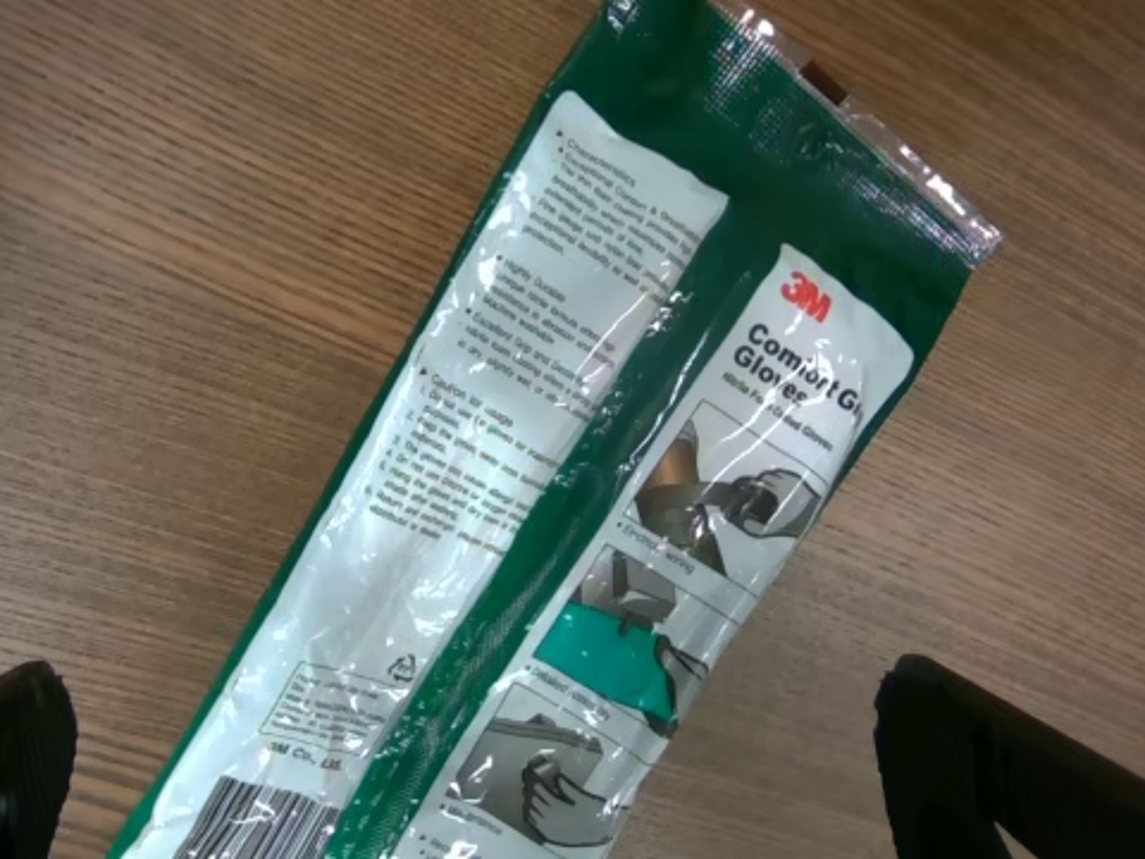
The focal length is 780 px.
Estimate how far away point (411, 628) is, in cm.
20.7
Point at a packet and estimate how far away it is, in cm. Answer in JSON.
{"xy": [721, 251], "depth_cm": 20.2}
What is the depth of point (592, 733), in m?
0.22
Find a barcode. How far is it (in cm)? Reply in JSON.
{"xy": [261, 822], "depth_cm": 20.5}
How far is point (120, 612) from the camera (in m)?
0.20
